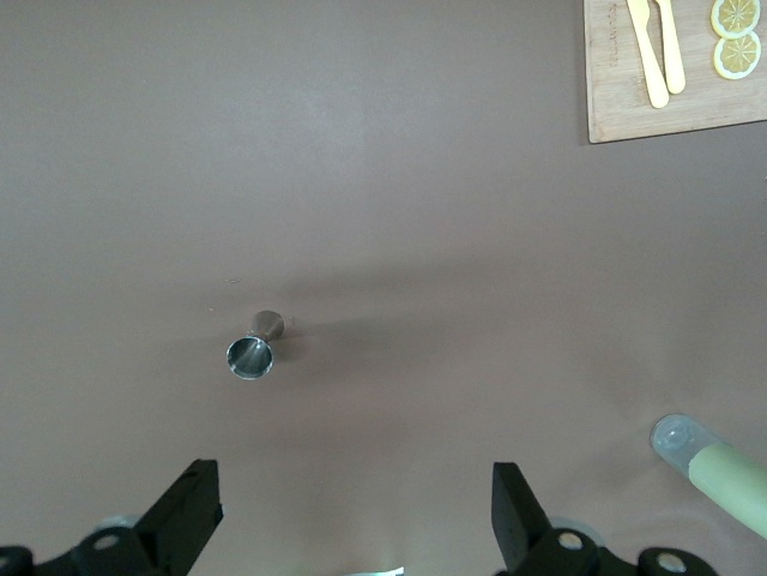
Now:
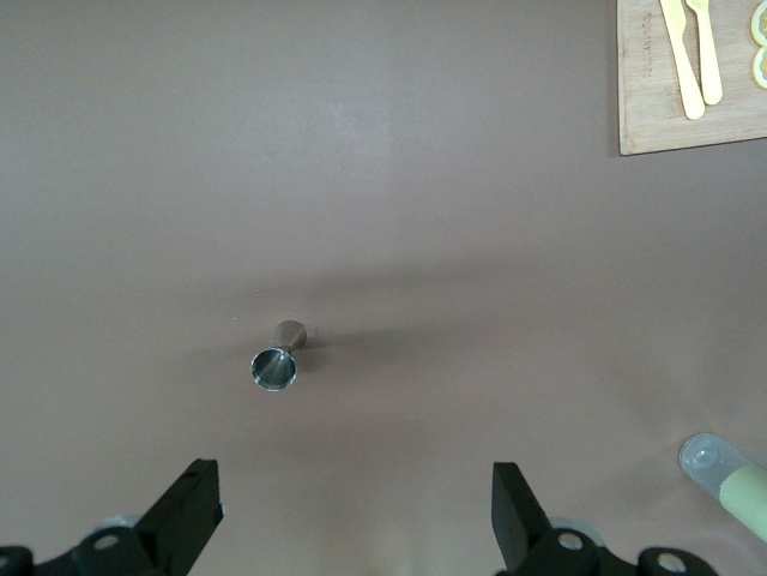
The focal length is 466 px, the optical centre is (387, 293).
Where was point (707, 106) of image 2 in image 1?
[671, 95]
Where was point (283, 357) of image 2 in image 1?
[259, 345]
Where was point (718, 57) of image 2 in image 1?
[680, 47]
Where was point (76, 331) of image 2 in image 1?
[48, 325]
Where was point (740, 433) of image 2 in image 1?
[708, 414]
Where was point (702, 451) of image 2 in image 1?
[673, 432]
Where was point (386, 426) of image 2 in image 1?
[365, 415]
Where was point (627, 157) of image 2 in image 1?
[596, 145]
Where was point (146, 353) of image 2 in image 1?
[122, 346]
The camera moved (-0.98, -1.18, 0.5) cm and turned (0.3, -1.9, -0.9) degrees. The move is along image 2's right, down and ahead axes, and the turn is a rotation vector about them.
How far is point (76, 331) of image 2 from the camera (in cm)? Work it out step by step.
Same point in image 1: (48, 325)
Lens distortion: small
With the camera's turn undone = (48, 325) rotated by (-0.3, 1.9, 0.9) degrees = (71, 322)
Parallax in y = 322 - 331 = -9 px, too small to triangulate
Depth by eye ≈ 58.0 cm
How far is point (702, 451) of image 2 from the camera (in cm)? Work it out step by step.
Same point in image 1: (673, 432)
Lens distortion: small
With the camera's turn undone = (673, 432) rotated by (-0.3, 1.9, 0.9) degrees = (693, 442)
Parallax in x = 693 - 702 = -9 px, too small to triangulate
Depth by eye ≈ 66.1 cm
